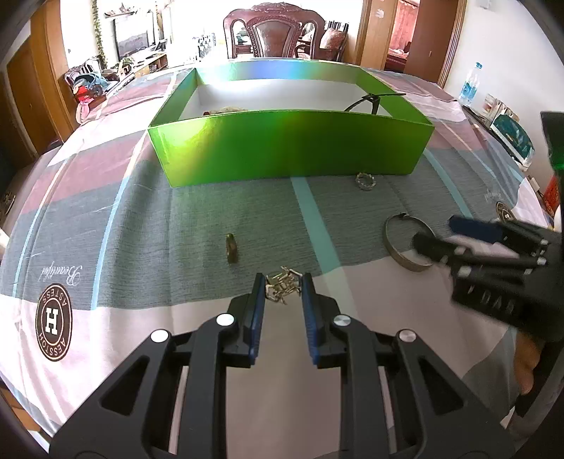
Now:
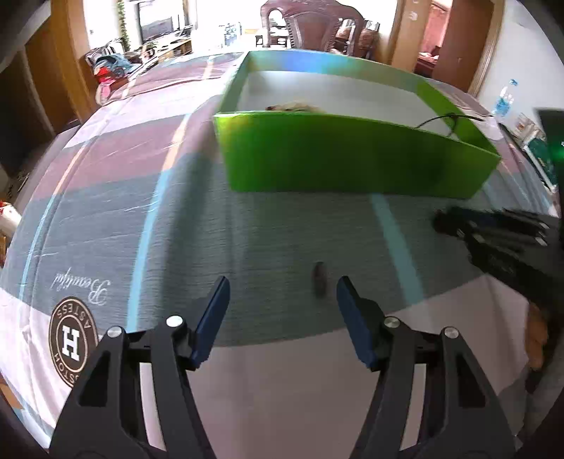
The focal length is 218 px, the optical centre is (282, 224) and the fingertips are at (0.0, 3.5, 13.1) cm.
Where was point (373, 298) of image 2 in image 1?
[283, 265]
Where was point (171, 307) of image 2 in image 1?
[121, 277]
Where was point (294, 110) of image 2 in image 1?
[222, 113]
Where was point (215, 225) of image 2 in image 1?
[158, 214]
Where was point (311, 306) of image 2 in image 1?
[224, 271]
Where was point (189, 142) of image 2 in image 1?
[144, 152]
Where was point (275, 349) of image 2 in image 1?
[196, 307]
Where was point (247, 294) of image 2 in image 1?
[175, 264]
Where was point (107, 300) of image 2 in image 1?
[79, 281]
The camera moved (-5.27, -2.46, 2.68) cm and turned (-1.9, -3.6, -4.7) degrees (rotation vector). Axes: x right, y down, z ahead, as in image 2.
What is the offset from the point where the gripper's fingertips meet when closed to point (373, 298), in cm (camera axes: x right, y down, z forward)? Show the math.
Same point in image 1: (283, 265)
Lens distortion: too large to triangulate
Depth ≈ 13.2 cm
Right of the camera ≈ 6.2 cm
Down from the camera ≈ 5.0 cm
From the fingertips = (right, down, depth) - fingertips = (6.2, 5.0, 13.2) - (0.0, 3.5, 13.1) = (6.2, 1.5, 0.1) cm
Would closing now pinch that exact spot? no
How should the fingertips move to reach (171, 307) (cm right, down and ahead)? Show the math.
Same point in image 1: (121, 277)
Lens distortion: large, but it mostly cancels out here
Without the rotation = (121, 277) rotated by (1.9, 3.6, 4.7) degrees = (139, 255)
Shift in y = 255 - 307 = -52 px
Pixels from centre = 255 - 224 = 31 px
Depth = (focal length × move down - pixels from centre × move ahead) / shift = (218 × (-2.46) - 31 × 2.68) / (-52) = (-536.28 - 83.08) / (-52) = -619.36 / (-52) = 11.9 cm
Right of the camera ≈ -7.1 cm
Down from the camera ≈ 5.4 cm
From the fingertips = (right, down, depth) - fingertips = (-7.1, 5.4, 11.9) - (0.0, 3.5, 13.1) = (-7.1, 1.9, -1.2) cm
Would closing now pinch that exact spot? no
